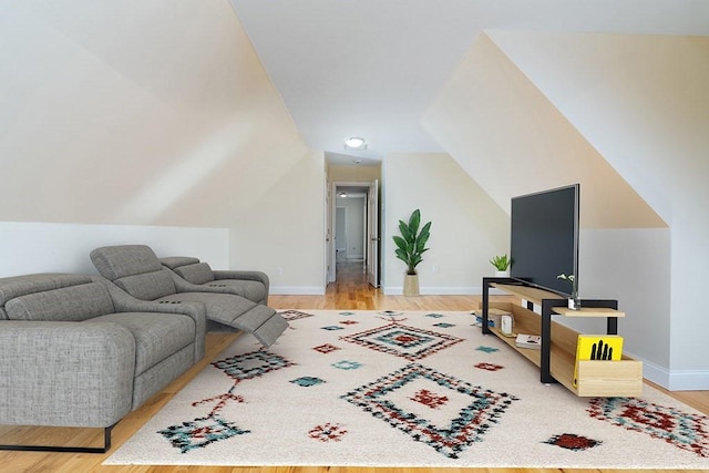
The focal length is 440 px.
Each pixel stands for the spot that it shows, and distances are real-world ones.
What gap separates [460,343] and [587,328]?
1029 millimetres

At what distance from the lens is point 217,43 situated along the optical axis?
9.23 ft

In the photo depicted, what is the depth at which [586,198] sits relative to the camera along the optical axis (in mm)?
3457

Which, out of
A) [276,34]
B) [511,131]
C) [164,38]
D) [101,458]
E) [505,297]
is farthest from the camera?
[505,297]

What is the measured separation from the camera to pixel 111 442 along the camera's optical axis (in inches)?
79.2

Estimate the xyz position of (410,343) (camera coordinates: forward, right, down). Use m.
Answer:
(3.77, 0.48, 0.92)

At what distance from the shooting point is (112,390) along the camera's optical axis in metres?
1.89

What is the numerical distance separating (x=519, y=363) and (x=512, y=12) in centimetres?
236

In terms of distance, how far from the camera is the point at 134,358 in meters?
2.06

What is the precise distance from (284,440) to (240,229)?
16.3ft

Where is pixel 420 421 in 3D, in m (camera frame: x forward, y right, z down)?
(2.23, 0.33, 0.93)

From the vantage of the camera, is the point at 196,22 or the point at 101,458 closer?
the point at 101,458

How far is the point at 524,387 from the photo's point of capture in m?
2.76

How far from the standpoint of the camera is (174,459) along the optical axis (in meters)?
1.85

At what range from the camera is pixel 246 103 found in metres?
4.02

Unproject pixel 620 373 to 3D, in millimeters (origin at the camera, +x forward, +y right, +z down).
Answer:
(2420, 1458, 752)

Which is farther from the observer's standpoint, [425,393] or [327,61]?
[327,61]

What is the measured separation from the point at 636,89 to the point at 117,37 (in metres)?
3.02

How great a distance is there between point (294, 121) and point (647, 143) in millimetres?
3498

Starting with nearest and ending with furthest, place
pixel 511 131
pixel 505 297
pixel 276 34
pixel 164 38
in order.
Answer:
pixel 164 38 < pixel 276 34 < pixel 511 131 < pixel 505 297

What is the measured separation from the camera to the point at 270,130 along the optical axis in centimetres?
504

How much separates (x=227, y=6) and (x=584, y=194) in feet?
9.40

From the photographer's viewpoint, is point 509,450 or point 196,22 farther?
point 196,22
